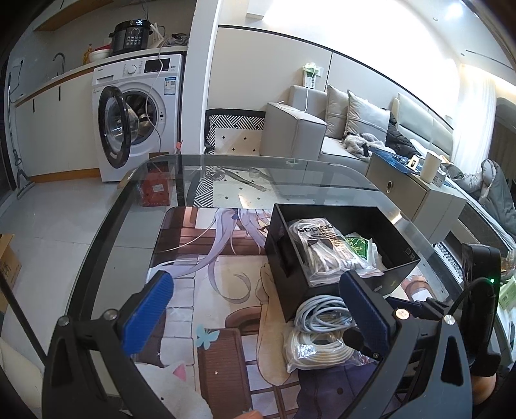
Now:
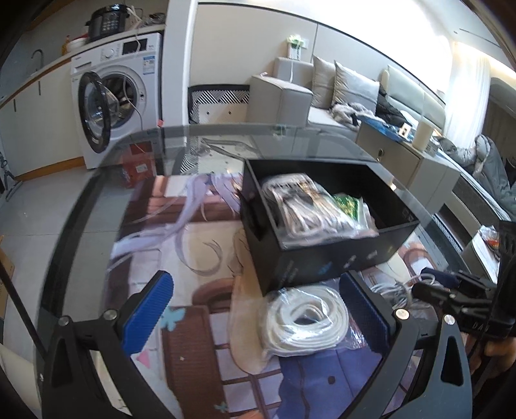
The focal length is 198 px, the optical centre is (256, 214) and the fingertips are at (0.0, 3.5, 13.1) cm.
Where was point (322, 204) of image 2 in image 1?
[340, 248]
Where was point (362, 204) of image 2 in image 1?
[371, 244]
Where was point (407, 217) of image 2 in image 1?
[409, 255]
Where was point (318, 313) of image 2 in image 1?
[331, 336]
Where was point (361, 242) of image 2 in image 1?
[369, 280]
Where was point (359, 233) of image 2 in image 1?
[368, 273]
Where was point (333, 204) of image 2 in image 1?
[348, 247]
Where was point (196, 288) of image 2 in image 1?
[228, 314]
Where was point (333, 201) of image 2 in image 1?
[348, 244]
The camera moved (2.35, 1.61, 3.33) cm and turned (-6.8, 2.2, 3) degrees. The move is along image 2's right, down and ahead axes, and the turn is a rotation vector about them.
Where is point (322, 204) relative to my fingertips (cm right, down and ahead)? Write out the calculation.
Match in image 1: (340, 248)
Lens distortion: too large to triangulate
Depth by eye ≈ 16.5 cm
Right of the camera ≈ 5.7 cm
Down from the camera ≈ -0.8 cm
Offset = (right, down, depth) - fingertips = (5.7, -0.8, 16.5) - (0.0, 3.5, 13.1) = (5.7, -4.3, 3.4) cm
Would the fingertips close on that exact spot? no
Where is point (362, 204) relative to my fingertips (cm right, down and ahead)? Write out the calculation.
Match in image 1: (371, 244)
Lens distortion: too large to triangulate
Depth by eye ≈ 21.8 cm
Right of the camera ≈ 12.9 cm
Down from the camera ≈ -1.2 cm
Offset = (right, down, depth) - fingertips = (12.9, -1.2, 21.8) - (0.0, 3.5, 13.1) = (12.9, -4.7, 8.7) cm
Would the fingertips close on that exact spot? no
